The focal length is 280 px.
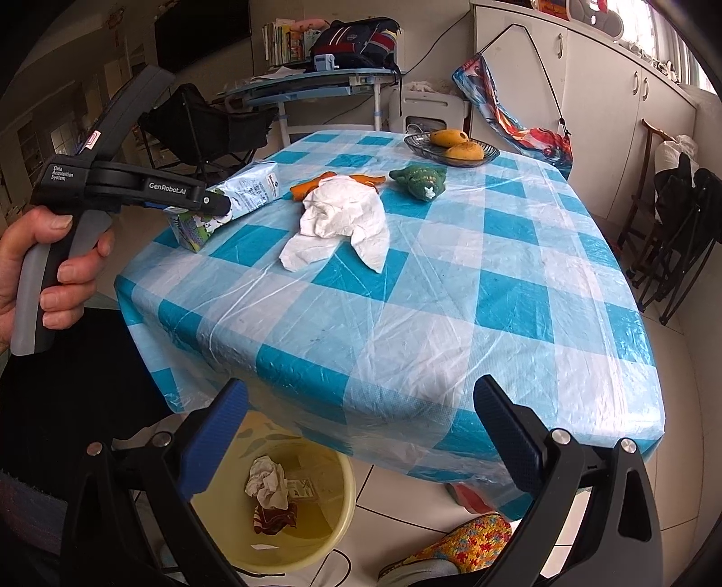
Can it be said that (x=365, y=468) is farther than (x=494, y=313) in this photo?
Yes

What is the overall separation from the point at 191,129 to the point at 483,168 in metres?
1.004

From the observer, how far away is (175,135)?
0.798 meters

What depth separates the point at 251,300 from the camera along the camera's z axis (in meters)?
0.177

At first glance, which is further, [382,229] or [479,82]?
[479,82]

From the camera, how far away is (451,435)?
12.3 centimetres

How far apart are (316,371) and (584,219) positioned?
0.343 metres

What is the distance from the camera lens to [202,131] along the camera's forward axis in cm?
77.9

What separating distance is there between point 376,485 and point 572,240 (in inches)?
19.32

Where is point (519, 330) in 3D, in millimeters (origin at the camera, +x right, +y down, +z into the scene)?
(96, 16, 149)

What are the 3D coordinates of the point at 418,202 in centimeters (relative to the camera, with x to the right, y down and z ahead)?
(5.9, -10.4, 26.9)

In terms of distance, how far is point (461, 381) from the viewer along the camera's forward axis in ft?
0.423

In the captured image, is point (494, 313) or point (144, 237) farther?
point (144, 237)

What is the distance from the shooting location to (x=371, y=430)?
0.153m

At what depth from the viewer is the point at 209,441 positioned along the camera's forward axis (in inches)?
2.86

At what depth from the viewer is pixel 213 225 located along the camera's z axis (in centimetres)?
22.3

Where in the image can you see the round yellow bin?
[336,490]

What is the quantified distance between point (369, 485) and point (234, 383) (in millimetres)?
456
